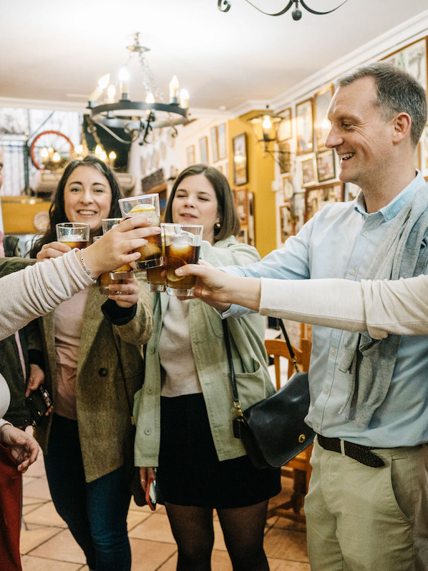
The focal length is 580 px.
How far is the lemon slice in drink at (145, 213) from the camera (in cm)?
149.4
